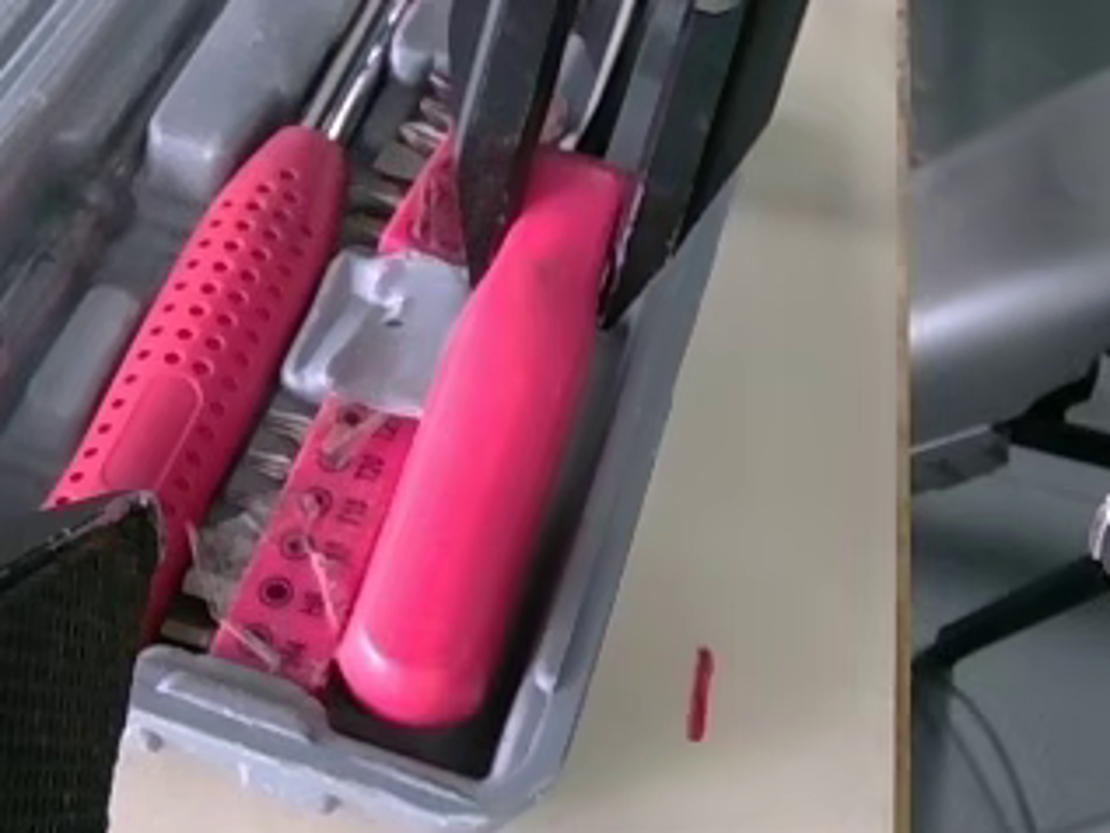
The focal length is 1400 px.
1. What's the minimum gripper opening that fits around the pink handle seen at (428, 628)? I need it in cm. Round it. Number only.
2
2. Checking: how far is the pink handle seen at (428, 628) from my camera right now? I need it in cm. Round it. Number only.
17
